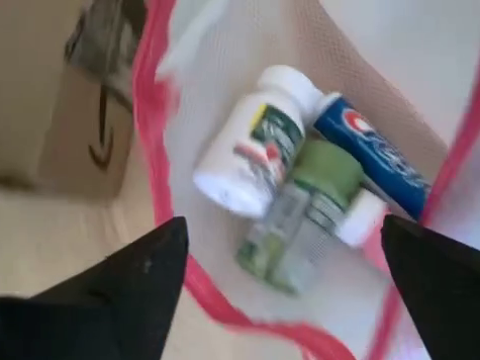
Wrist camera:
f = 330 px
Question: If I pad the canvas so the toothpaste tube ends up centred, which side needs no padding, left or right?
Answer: Left.

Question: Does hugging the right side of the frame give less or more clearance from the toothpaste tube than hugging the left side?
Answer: Less.

